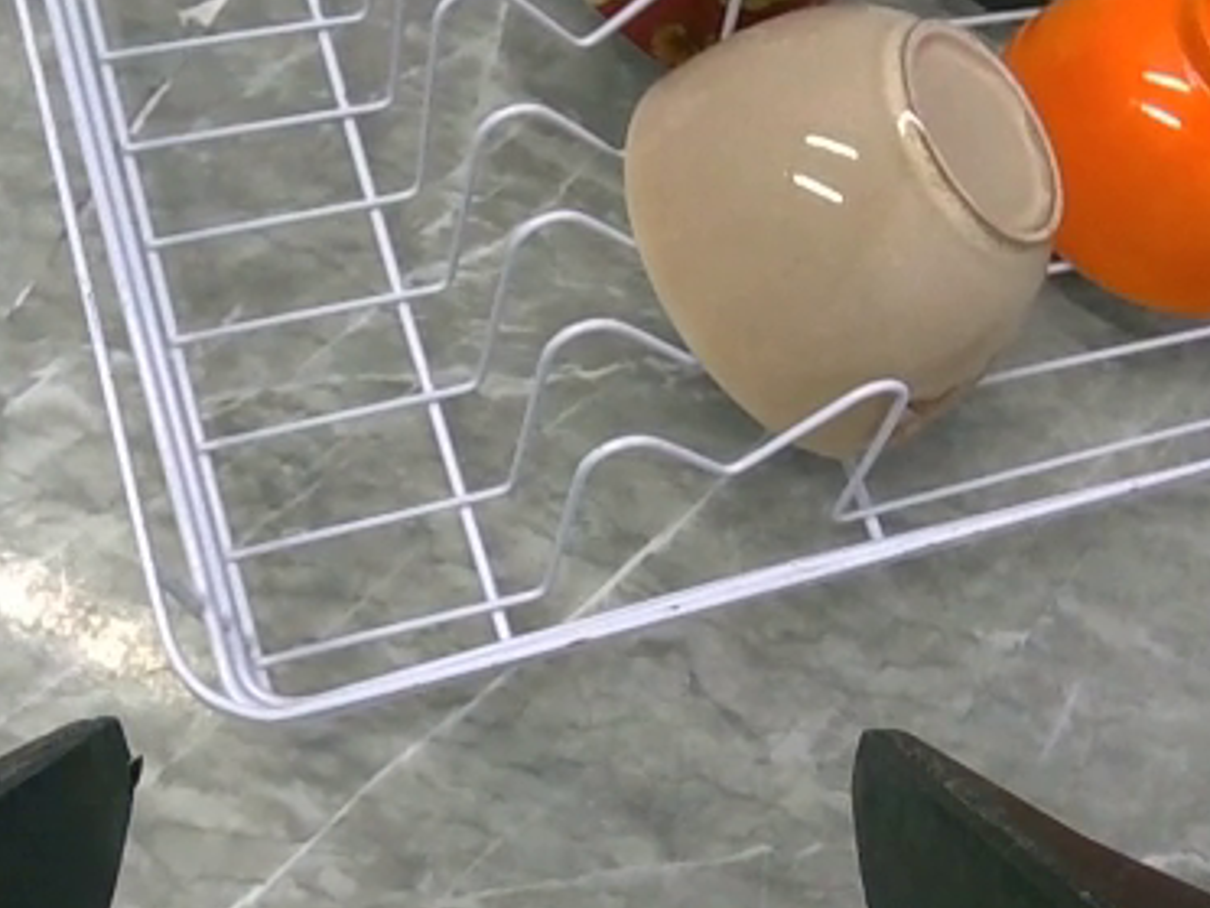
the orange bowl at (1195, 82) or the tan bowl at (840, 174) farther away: The orange bowl
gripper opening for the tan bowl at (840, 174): 10.4 cm
